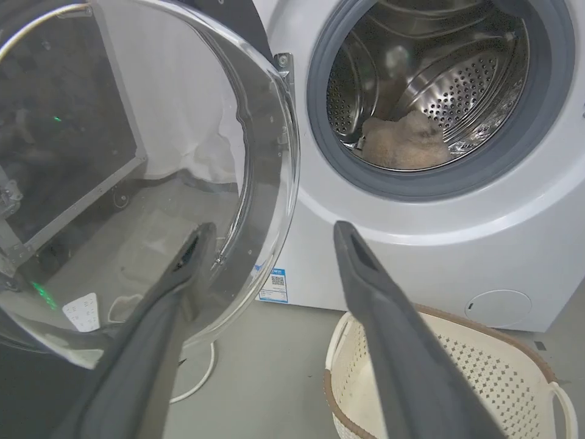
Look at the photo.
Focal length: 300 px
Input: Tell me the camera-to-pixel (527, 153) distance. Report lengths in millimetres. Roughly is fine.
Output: 431
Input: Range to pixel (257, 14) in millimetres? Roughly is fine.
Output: 315
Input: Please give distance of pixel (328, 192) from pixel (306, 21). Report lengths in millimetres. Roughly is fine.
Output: 263
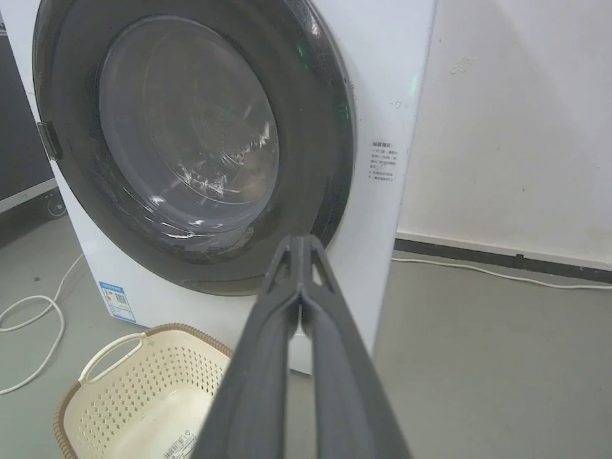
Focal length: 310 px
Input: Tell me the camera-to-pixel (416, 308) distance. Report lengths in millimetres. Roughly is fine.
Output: 822
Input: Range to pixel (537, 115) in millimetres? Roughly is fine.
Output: 759
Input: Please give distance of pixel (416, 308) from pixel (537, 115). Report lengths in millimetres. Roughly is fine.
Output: 559
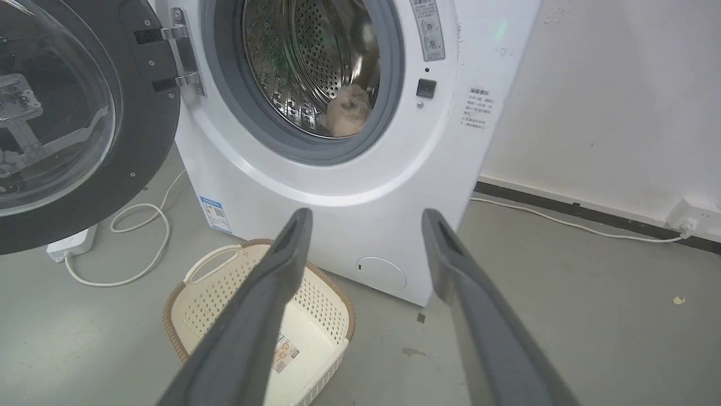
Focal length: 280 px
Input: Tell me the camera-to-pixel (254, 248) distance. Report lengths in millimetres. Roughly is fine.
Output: 574
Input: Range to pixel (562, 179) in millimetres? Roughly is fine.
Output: 852
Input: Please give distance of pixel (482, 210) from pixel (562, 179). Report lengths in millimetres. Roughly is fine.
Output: 259
